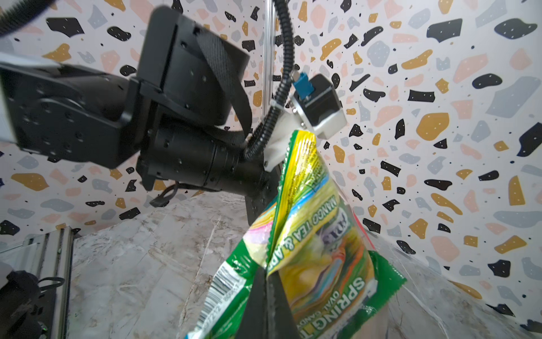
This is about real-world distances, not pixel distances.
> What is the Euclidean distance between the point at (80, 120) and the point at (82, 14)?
about 21.8 inches
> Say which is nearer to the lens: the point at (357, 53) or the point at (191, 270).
the point at (191, 270)
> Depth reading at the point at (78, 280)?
about 16.7 inches
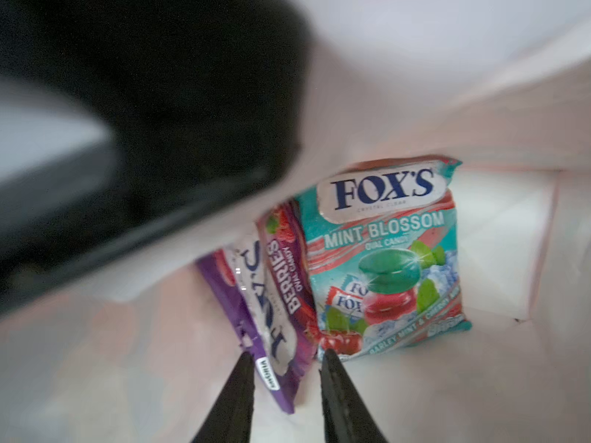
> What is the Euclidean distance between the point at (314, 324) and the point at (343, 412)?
about 3.9 inches
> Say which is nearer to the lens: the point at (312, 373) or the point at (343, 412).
the point at (343, 412)
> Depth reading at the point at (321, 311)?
about 6.3 inches
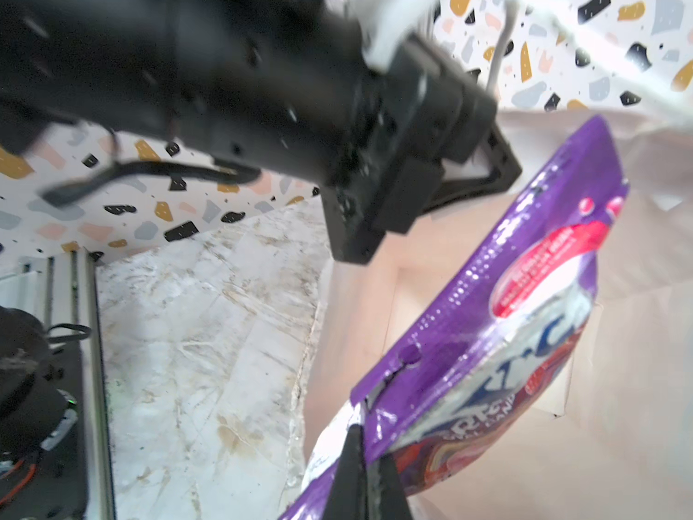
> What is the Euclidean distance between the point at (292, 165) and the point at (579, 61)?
about 23.5 inches
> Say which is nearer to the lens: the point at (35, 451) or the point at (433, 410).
the point at (433, 410)
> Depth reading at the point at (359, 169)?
about 4.1 inches
